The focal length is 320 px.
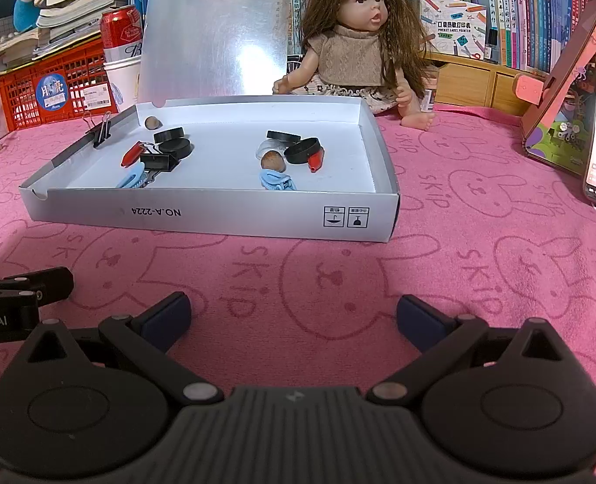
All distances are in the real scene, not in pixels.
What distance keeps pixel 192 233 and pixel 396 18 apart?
1.251ft

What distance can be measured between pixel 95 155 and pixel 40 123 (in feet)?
1.347

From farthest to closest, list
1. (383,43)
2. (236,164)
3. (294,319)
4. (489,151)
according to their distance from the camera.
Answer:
(383,43) > (489,151) > (236,164) > (294,319)

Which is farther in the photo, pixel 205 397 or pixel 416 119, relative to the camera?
pixel 416 119

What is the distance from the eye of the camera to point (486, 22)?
0.378 meters

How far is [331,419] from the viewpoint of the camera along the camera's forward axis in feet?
0.167

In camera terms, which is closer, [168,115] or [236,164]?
[236,164]

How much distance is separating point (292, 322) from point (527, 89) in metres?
0.412

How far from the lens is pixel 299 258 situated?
0.193 meters

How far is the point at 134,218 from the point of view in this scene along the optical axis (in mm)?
207

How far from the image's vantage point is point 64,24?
1.224 ft

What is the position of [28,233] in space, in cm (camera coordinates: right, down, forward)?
(-23.3, -0.2, 21.0)

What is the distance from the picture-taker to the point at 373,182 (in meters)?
0.260

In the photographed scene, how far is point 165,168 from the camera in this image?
0.277 metres

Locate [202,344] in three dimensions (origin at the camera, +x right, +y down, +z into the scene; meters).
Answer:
(-0.046, 0.050, 0.147)

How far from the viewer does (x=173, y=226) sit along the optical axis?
0.682 ft

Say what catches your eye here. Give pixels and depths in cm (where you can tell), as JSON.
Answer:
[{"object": "binder clip", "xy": [102, 129], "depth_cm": 31.1}, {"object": "blue hair clip", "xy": [276, 181]}, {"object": "doll", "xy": [359, 43], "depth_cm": 36.4}, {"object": "shallow white box", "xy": [221, 214], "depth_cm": 19.8}, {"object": "black disc", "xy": [283, 135], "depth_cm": 30.1}, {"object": "black ring", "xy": [301, 151]}]

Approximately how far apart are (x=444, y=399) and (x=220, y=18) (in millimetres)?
518
